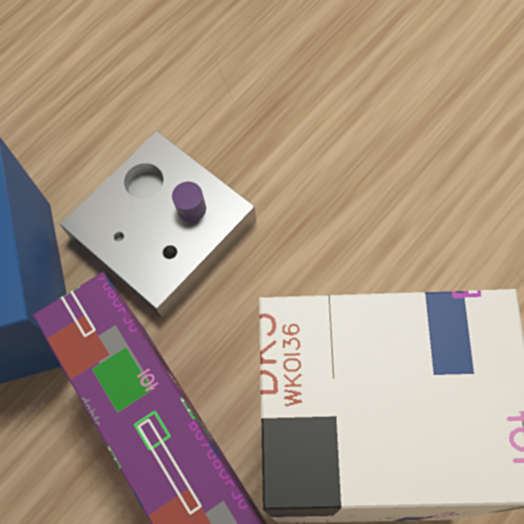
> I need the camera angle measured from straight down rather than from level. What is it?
21 deg
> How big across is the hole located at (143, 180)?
1 inch
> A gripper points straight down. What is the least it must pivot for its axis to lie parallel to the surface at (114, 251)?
90 deg
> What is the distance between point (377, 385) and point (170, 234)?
8 inches
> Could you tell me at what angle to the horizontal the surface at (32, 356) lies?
90 deg
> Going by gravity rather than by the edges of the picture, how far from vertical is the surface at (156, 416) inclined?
90 deg
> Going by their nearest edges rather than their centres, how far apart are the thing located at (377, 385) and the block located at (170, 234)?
3 inches
